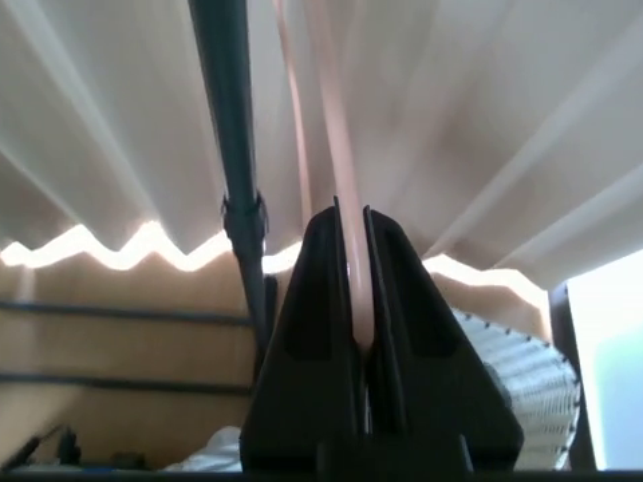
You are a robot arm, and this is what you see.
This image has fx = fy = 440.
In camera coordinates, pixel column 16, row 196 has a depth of 87cm.
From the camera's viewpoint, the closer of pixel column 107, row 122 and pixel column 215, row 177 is pixel column 107, row 122.
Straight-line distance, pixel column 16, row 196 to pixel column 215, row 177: 41cm.
